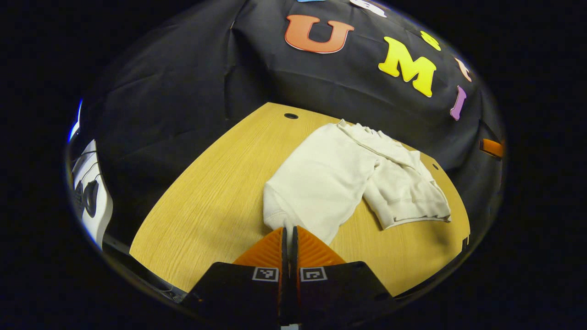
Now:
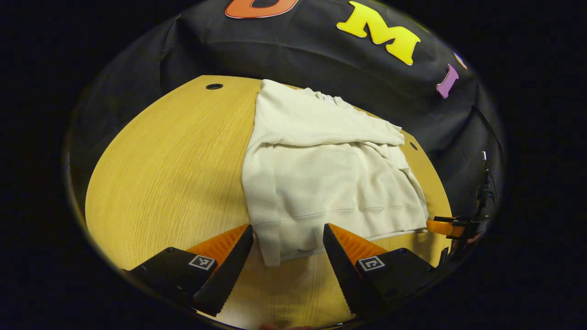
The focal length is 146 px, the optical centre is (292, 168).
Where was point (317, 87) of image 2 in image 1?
[364, 123]
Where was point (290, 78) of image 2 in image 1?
[345, 115]
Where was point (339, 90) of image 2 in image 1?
[381, 125]
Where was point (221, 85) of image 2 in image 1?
[296, 115]
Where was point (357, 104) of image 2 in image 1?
[393, 136]
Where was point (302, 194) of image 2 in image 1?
[389, 191]
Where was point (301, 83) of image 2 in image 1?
[353, 119]
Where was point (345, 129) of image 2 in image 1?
[394, 155]
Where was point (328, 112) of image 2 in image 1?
[381, 144]
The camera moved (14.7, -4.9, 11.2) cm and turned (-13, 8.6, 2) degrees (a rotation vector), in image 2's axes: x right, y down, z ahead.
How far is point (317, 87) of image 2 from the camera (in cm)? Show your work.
In image 1: (364, 123)
Lens distortion: too large to triangulate
Estimated depth ~ 45.7 cm
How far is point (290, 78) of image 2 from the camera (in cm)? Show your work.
In image 1: (345, 115)
Lens distortion: too large to triangulate
Estimated depth ~ 43.0 cm
